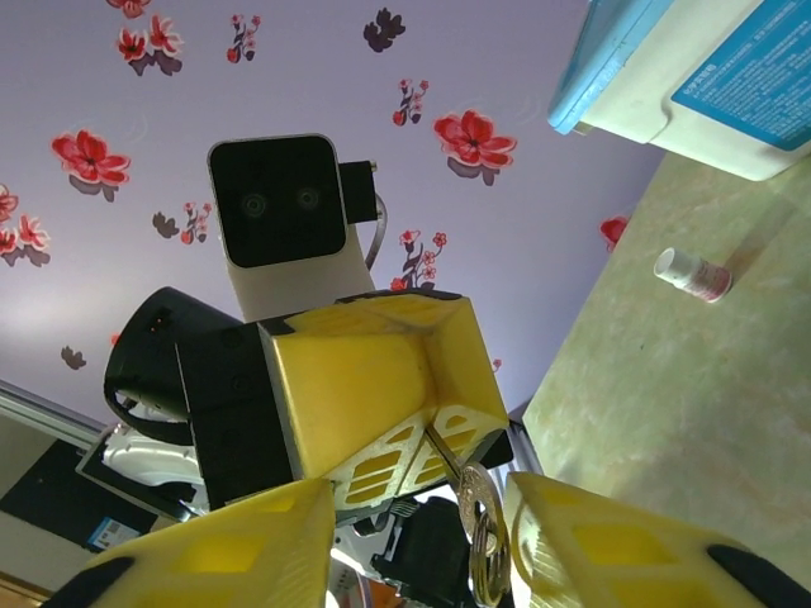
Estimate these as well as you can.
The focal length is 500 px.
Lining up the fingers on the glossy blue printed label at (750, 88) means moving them 22.4 centimeters to the right and 6.7 centimeters up.
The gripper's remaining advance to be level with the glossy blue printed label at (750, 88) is 28.5 centimeters.
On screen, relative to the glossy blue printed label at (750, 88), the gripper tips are lower.
